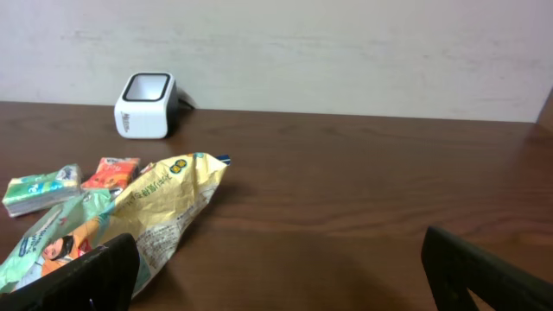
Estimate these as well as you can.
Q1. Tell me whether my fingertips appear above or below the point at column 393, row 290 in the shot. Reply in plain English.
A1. The fingertips appear above the point at column 393, row 290 in the shot.

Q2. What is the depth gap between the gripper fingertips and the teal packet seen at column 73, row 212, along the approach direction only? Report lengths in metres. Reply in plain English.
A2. The approach depth from the fingertips to the teal packet seen at column 73, row 212 is about 0.16 m.

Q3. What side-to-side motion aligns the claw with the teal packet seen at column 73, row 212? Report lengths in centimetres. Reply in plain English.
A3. Centering the tool tip on the teal packet seen at column 73, row 212 calls for a sideways translation of 20 cm to the left.

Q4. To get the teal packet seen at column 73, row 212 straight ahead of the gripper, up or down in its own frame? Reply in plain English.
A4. In the end effector's frame, the vertical direction toward the teal packet seen at column 73, row 212 is down.

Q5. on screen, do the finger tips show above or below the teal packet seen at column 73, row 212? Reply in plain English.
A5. The finger tips appear below the teal packet seen at column 73, row 212 in the photo.

